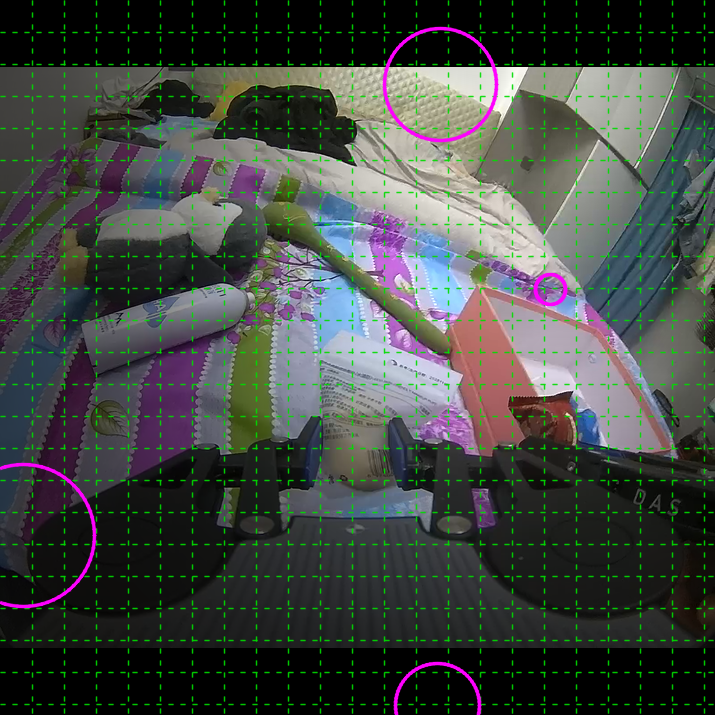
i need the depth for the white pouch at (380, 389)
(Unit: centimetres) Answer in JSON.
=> {"estimate_cm": 15.2}
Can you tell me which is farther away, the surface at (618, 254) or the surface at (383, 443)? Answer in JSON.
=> {"estimate": "surface at (618, 254)"}
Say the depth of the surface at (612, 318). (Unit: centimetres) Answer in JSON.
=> {"estimate_cm": 198.6}
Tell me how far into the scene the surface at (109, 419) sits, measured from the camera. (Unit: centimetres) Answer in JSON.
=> {"estimate_cm": 26.8}
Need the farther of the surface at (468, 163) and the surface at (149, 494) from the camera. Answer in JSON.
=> {"estimate": "surface at (468, 163)"}
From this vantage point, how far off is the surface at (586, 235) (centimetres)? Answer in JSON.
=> {"estimate_cm": 186.7}
